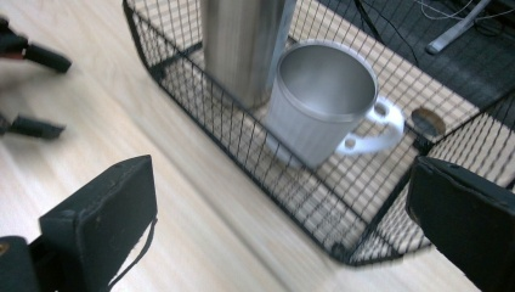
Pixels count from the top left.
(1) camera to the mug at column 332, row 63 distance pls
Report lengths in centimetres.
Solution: It's 24.9 cm away.
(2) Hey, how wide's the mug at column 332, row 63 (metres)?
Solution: roughly 0.101 m
